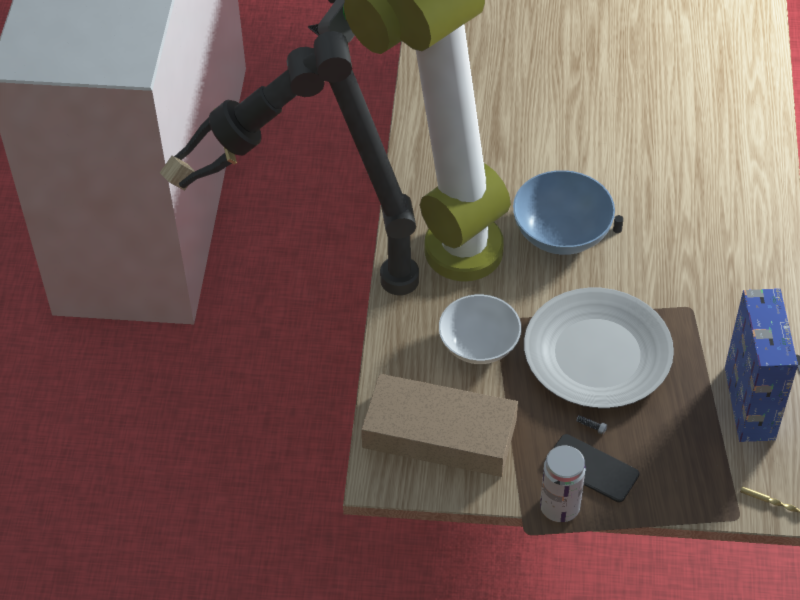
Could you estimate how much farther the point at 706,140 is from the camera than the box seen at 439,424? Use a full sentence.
Seen from the camera, the point at 706,140 lies further off than the box seen at 439,424 by about 0.45 m.
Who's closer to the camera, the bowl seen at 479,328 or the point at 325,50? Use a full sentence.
For the bowl seen at 479,328 versus the point at 325,50, closer to the camera is the point at 325,50.
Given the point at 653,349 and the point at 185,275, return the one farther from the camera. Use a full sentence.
For the point at 653,349 versus the point at 185,275, the deeper object is the point at 185,275.
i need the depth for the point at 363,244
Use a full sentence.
The camera is separated from the point at 363,244 by 3.86 m.
